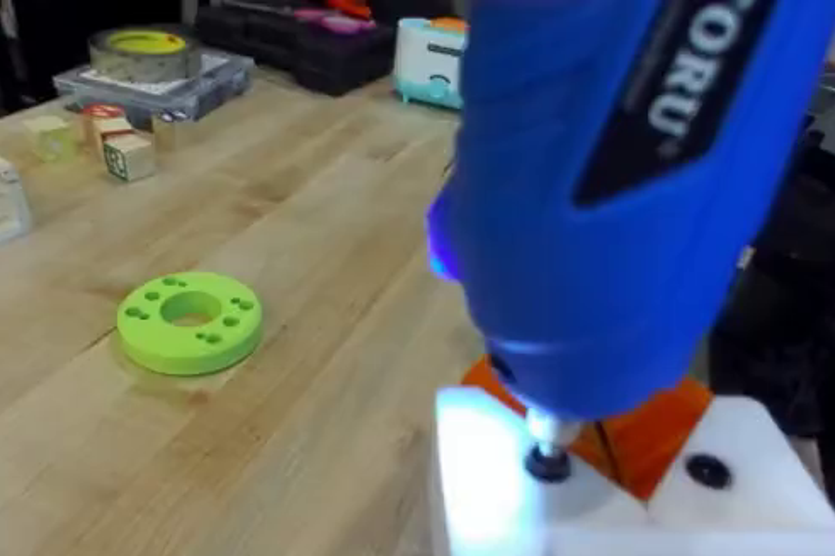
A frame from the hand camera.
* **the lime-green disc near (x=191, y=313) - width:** 8.5 centimeters
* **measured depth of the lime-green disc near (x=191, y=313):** 41.7 centimeters
